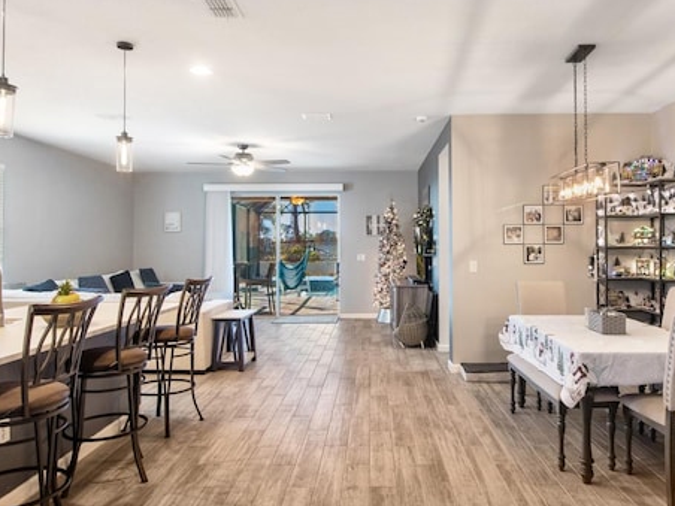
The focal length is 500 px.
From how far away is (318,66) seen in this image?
3984 millimetres

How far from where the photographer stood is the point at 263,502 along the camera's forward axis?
104 inches

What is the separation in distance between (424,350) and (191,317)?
3.26 m

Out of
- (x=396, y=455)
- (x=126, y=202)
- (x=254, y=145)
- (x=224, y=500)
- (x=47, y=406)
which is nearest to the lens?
(x=47, y=406)

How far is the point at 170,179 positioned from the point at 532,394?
286 inches

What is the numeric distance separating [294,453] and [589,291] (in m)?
3.64

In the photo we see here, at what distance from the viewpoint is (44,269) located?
6913 millimetres

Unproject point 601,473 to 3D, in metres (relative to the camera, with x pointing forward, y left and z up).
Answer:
(2.87, -1.56, -1.30)

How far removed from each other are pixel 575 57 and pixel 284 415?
3.51 m

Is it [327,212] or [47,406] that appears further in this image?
[327,212]

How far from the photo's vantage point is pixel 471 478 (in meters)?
2.83

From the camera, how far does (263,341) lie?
716cm

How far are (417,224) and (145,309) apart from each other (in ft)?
16.6

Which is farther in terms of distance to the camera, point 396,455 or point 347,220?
point 347,220

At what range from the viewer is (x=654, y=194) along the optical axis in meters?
4.80

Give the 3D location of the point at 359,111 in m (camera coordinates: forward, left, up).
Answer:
(5.20, -0.23, 1.46)

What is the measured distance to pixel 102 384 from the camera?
3558 mm

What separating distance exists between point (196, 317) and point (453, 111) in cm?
324

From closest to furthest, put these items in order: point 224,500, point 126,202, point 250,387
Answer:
point 224,500, point 250,387, point 126,202

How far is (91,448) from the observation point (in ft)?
10.9

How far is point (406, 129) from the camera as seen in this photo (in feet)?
19.4

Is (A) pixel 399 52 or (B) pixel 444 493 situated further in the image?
(A) pixel 399 52

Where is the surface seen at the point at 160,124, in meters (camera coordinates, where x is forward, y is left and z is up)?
(5.83, 2.01, 1.46)
